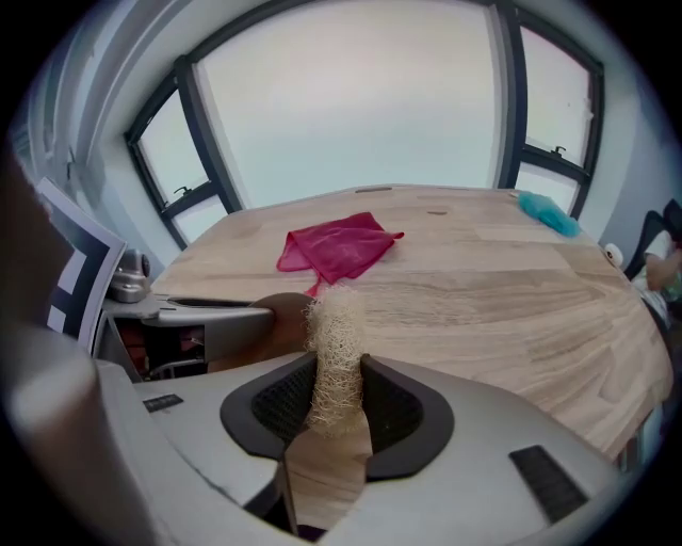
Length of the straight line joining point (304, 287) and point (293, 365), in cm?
My estimate is 13.6 cm.
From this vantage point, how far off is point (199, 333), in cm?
Looks like 7.1 cm.
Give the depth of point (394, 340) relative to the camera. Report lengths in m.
The depth is 0.141 m.
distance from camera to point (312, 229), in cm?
Depth: 29.5 cm.
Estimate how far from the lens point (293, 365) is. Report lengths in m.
Somewhere near 0.084 m.
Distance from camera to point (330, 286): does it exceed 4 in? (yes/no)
yes
